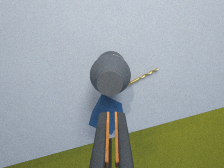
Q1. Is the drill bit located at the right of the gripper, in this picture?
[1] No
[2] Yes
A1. [2]

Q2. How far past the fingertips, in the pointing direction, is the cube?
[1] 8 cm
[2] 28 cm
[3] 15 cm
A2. [1]

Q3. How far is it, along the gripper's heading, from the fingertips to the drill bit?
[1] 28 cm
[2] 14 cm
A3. [2]

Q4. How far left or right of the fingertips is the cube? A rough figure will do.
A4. left: 1 cm

